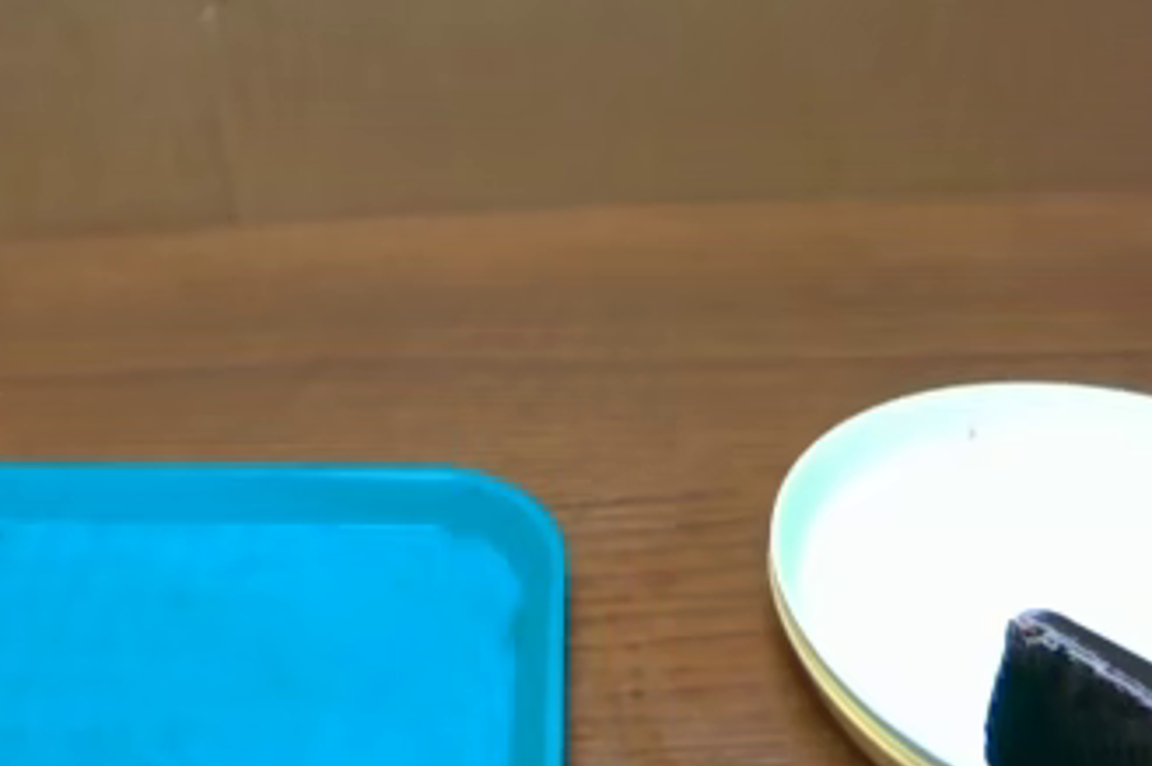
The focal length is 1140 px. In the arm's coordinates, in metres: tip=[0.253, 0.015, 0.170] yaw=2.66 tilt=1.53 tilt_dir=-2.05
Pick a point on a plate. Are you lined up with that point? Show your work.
Plate: pixel (1108, 505)
Spot straight below the gripper: below the image
Gap right in the image ≈ 0.202 m
Gap up in the image ≈ 0.223 m
Image right, in the arm's axes = (cos(yaw), sin(yaw)) = (cos(2.66), sin(2.66)) = (-0.886, 0.463)
Image up, in the arm's axes = (-sin(yaw), cos(yaw)) = (-0.463, -0.886)
Move = gap right × image right + gap up × image up = 0.202 × (-0.886, 0.463) + 0.223 × (-0.463, -0.886) = (-0.282, -0.104) m
Target = tip + move = (0.253, 0.015) + (-0.282, -0.104) = (-0.029, -0.089) m
Length of the move = √((-0.282)² + (-0.104)²) = 0.301 m
Lined up (within 0.02 m)? 0.301 ≥ 0.02, so no
